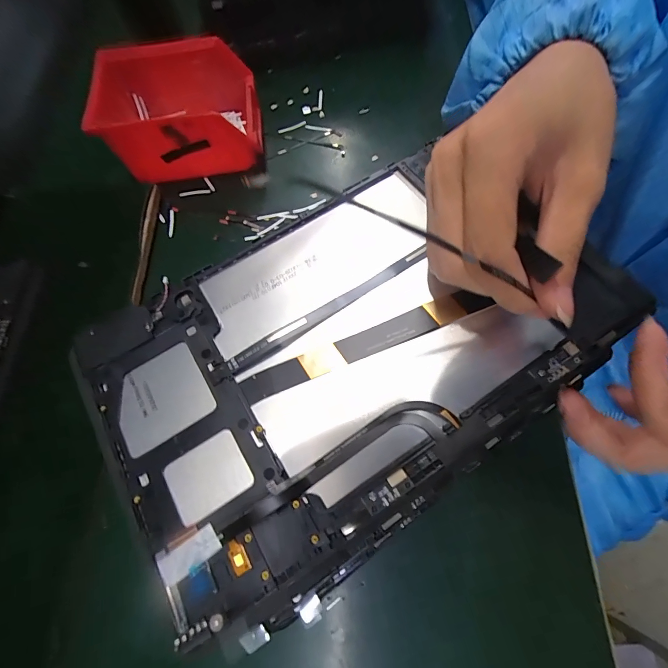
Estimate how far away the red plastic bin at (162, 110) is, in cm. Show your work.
Opposite edges: (81, 121), (262, 121)
True size ≈ 17.9 cm
Size in pixels = 262 − 81 = 181 px
Focal length ≈ 360 px
Distance from the camera = focal length × true size ÷ size in pixels = 360 × 17.9 ÷ 181 = 35.6 cm
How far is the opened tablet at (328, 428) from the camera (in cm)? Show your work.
Opposite edges: (144, 552), (646, 289)
True size ≈ 26.9 cm
Size in pixels = √((646 − 144)² + (552 − 289)²) = 567 px
Distance from the camera = focal length × true size ÷ size in pixels = 360 × 26.9 ÷ 567 = 17.1 cm
